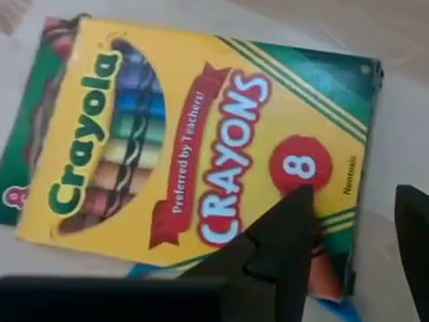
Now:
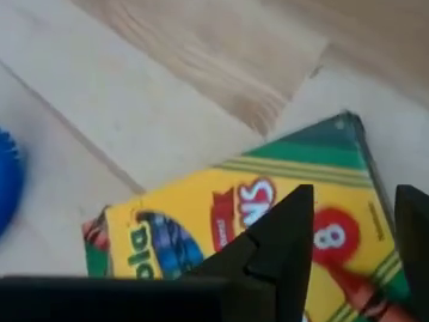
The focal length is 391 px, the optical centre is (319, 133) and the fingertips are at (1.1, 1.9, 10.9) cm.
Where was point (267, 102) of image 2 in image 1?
[10, 0]
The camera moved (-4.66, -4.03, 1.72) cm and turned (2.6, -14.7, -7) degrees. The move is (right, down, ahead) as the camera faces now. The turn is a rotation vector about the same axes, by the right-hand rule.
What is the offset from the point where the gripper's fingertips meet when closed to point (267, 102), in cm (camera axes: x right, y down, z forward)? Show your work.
Match in image 1: (10, 0)
Lens distortion: small
Without the rotation = (10, 0) rotated by (-2.6, 14.7, 7) degrees = (165, 11)
Disparity in x = 165 − 267 = -102 px
Pixels from centre = 165 − 319 = -154 px
Depth = (focal length × move right − pixels from centre × move ahead) ÷ disparity = (391 × (-4.66) − (-154) × 1.72) ÷ (-102) = (-1822.06 − (-264.88)) ÷ (-102) = -1557.18 ÷ (-102) = 15.3 cm
Right of the camera = (x − centre x) × depth ÷ focal length = (267 − 319) × 15.3 ÷ 391 = -2.0 cm
Down from the camera = (y − centre y) × depth ÷ focal length = (102 − 133) × 15.3 ÷ 391 = -1.2 cm
From the fingertips = (right, down, depth) − fingertips = (-2.0, -1.2, 15.3) − (1.1, 1.9, 10.9) = (-3.1, -3.1, 4.4) cm
Would the fingertips close on that exact spot? no
